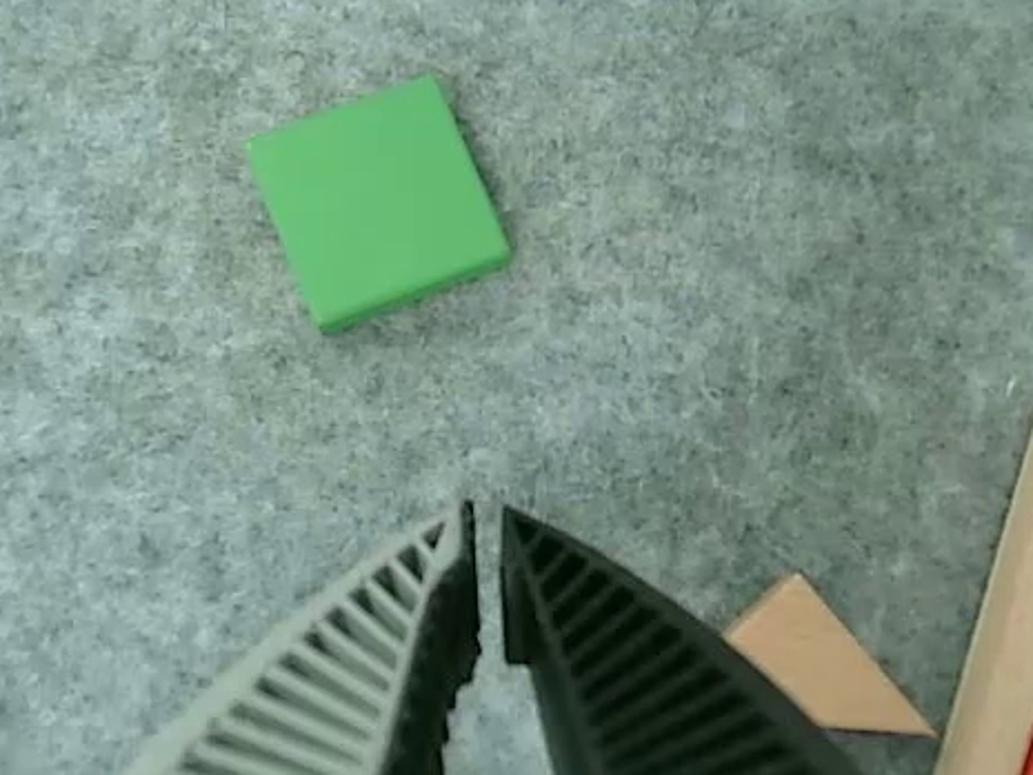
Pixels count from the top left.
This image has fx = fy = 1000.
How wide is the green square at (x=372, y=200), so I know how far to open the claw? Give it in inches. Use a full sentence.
For the green square at (x=372, y=200), the width is 1.4 in.
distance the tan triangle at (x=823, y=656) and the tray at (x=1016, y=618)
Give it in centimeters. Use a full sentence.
The segment joining the tan triangle at (x=823, y=656) and the tray at (x=1016, y=618) has a length of 3.2 cm.
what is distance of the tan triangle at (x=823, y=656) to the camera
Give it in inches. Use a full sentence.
In camera coordinates, the tan triangle at (x=823, y=656) has a depth of 6.5 in.
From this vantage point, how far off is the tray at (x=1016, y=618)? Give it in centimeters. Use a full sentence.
The tray at (x=1016, y=618) sits 16.6 cm from the camera.
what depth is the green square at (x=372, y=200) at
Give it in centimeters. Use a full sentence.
In this image, the depth of the green square at (x=372, y=200) is roughly 17.2 cm.
